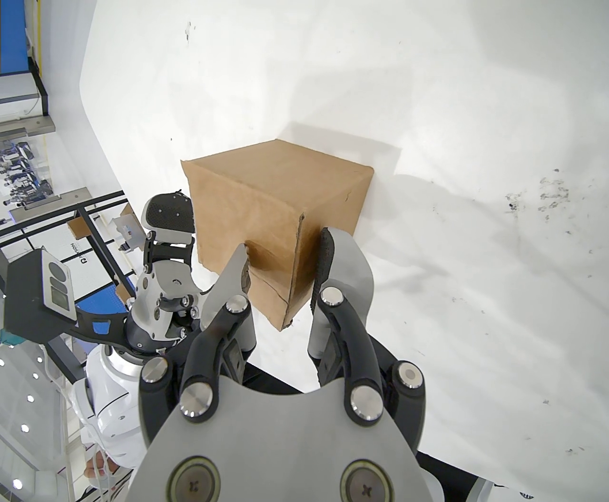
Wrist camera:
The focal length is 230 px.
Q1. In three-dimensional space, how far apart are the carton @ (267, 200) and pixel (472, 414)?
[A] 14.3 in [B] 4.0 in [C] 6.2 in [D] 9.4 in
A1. D

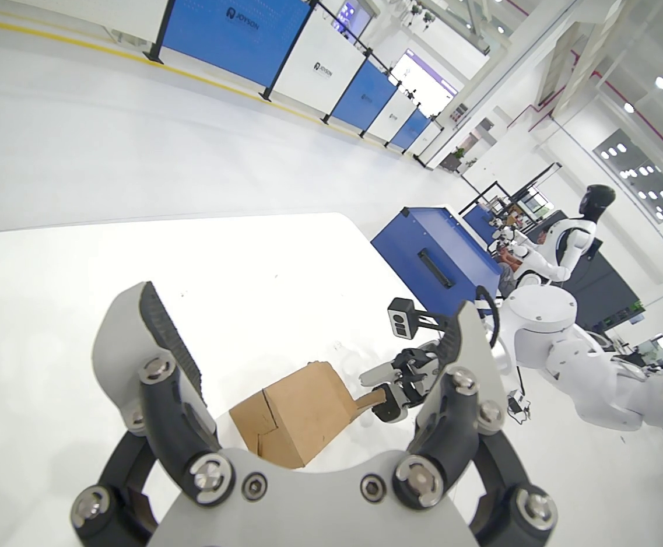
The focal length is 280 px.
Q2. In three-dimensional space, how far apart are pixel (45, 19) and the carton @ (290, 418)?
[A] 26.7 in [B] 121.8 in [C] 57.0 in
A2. B

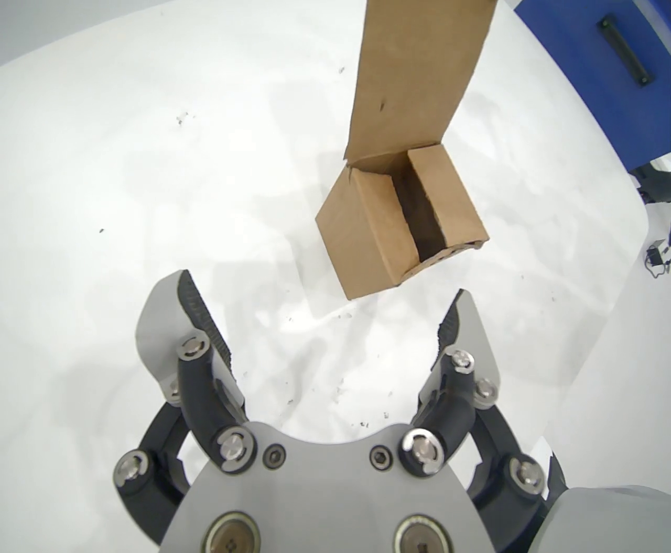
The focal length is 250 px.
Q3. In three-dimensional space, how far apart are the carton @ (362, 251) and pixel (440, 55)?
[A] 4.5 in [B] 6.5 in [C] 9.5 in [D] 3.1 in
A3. A

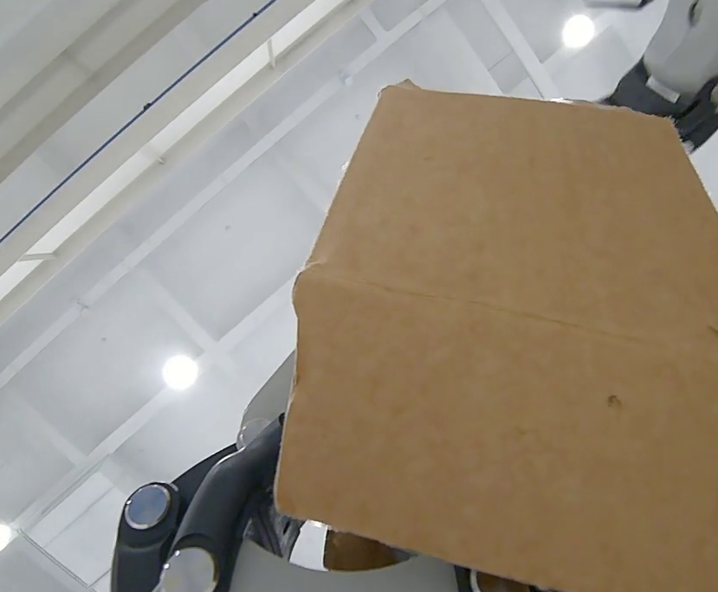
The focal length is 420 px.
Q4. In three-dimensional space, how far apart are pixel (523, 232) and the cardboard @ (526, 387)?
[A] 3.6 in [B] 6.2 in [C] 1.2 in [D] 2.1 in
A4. C

